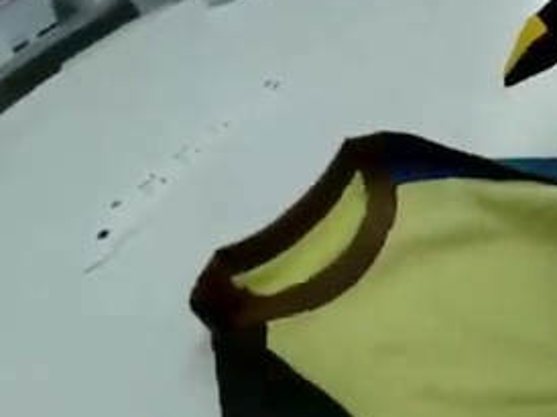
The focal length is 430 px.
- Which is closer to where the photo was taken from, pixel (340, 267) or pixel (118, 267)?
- Pixel (340, 267)
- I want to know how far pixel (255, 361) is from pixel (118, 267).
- About 13.5 centimetres
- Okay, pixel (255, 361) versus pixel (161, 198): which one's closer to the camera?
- Pixel (255, 361)
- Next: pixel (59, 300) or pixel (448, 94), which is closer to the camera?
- Pixel (59, 300)
